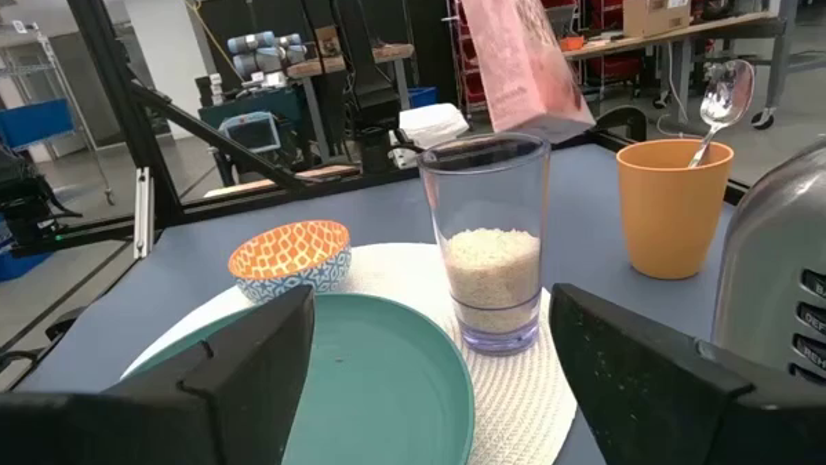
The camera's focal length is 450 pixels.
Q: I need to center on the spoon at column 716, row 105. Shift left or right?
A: right
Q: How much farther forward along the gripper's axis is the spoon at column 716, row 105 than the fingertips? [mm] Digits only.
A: 270
